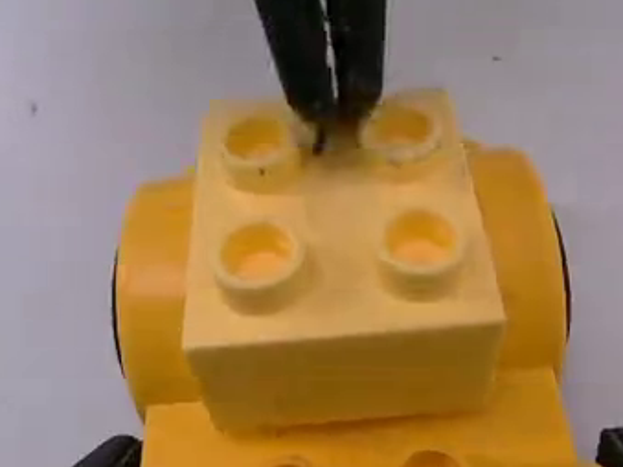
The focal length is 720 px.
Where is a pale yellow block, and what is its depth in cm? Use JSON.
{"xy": [344, 302], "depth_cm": 7.4}
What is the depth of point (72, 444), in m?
0.108
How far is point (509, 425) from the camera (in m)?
0.086
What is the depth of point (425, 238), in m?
0.078
